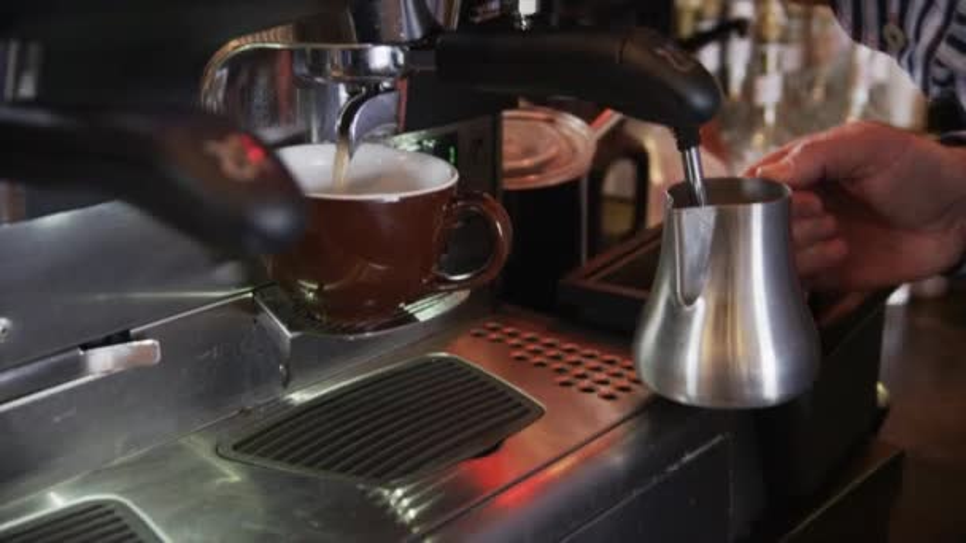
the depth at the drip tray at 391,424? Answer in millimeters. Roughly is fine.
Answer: The distance between the lens and the drip tray at 391,424 is 821 millimeters.
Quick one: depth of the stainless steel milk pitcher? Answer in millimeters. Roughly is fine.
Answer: Along the camera's viewing axis, the stainless steel milk pitcher is 771 millimeters out.
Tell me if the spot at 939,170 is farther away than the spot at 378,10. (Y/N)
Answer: Y
